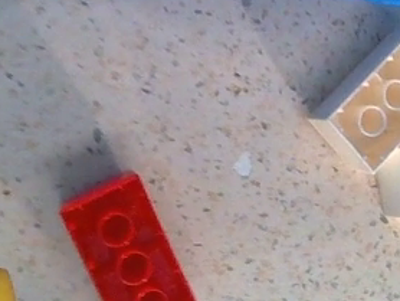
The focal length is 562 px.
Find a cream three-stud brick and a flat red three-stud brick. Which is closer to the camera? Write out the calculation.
Cream three-stud brick: pixel (391, 98), depth ≈ 23.7 cm
Flat red three-stud brick: pixel (134, 264), depth ≈ 20.8 cm
Depths: 20.8 < 23.7
Answer: flat red three-stud brick
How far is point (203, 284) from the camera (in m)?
0.236
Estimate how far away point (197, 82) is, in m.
0.237
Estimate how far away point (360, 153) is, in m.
0.231
